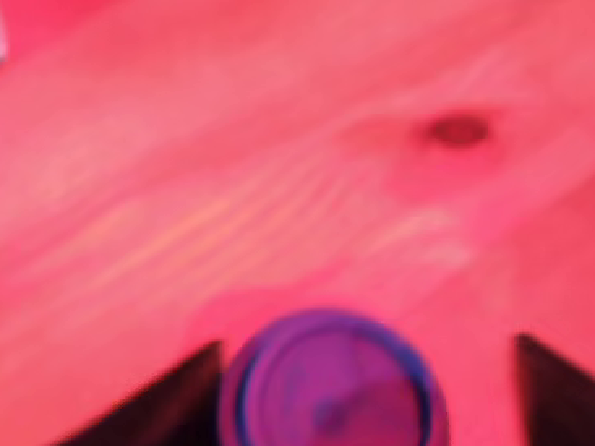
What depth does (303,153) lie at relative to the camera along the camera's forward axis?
0.591ft

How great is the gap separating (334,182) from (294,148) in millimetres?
13

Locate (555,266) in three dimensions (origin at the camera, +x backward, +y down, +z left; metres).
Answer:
(-0.177, 0.011, -0.063)

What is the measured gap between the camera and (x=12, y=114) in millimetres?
171

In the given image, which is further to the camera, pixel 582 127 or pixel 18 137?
pixel 582 127

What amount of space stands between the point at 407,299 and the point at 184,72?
0.262ft

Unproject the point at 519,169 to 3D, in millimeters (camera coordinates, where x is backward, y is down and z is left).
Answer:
(-190, -14, -59)

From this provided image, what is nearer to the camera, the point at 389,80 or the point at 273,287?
the point at 273,287

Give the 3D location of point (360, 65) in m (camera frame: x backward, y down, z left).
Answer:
(-0.197, -0.043, -0.017)

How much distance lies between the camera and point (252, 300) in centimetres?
16.0

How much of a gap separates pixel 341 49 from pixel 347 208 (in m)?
0.050

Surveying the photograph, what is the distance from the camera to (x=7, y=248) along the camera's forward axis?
0.156 m

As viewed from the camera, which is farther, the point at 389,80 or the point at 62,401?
the point at 389,80

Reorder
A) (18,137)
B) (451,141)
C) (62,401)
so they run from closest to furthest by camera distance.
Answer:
(62,401)
(18,137)
(451,141)

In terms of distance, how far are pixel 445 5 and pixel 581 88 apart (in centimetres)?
4.7

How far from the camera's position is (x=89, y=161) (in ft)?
0.554

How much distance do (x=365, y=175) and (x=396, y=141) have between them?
1.4cm

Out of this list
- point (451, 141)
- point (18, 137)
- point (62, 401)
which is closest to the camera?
point (62, 401)

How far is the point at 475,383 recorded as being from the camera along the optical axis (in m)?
0.159

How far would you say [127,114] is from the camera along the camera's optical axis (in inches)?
6.95

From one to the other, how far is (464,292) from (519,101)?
0.064 m

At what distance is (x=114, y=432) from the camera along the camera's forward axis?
0.097 metres

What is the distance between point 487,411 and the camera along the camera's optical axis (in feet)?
0.515
